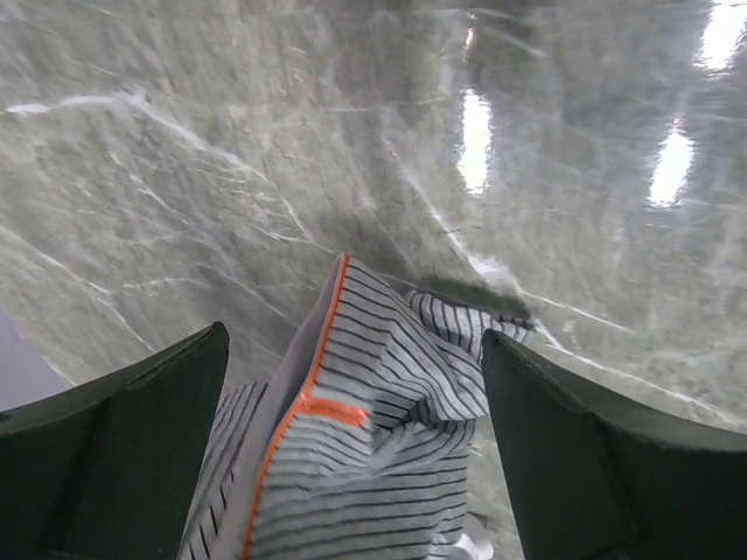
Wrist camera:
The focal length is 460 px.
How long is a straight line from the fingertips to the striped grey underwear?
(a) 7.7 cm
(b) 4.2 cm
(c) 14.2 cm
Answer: (a) 7.7 cm
